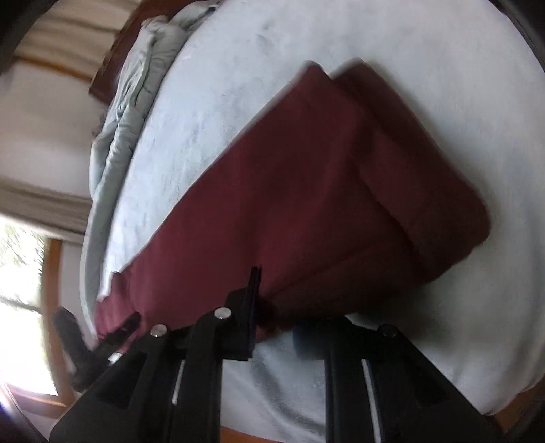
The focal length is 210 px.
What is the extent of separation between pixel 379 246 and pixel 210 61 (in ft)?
1.420

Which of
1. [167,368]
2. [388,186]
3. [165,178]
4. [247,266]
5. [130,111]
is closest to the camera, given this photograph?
[167,368]

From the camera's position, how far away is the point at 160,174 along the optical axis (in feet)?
1.007

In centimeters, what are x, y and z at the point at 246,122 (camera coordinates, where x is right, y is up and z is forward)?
(-2.2, 8.8, 16.3)

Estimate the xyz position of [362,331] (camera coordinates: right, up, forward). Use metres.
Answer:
(0.033, -0.039, 0.066)

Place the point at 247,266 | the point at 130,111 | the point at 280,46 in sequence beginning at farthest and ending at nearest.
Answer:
the point at 130,111, the point at 280,46, the point at 247,266

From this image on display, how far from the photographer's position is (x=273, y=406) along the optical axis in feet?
0.318

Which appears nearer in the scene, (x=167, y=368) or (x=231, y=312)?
(x=167, y=368)

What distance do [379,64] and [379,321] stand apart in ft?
0.472

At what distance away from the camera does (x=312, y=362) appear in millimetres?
91

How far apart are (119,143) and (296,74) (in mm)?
866

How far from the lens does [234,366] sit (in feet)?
0.406

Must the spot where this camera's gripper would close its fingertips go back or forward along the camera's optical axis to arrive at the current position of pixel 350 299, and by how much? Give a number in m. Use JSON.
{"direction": "back", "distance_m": 0.048}

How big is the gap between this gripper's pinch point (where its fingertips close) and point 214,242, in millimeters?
54

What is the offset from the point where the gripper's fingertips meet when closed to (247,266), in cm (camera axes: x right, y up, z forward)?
(-1.7, 1.2, -0.3)

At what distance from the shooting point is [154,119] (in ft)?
1.789

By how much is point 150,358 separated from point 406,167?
4.73 inches

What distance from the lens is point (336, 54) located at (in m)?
0.110

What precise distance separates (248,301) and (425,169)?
0.095 meters

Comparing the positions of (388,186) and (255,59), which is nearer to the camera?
(388,186)

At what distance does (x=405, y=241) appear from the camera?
7.1 centimetres

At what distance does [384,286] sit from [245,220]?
9.0 cm

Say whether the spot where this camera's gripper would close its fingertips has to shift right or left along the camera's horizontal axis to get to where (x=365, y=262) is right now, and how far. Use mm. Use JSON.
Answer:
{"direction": "right", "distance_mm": 36}

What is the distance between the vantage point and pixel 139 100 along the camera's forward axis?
673mm

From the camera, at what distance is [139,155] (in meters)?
0.555

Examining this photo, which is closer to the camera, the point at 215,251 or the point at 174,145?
the point at 215,251

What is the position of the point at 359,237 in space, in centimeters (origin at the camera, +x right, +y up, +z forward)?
(3.6, -0.5, 8.1)
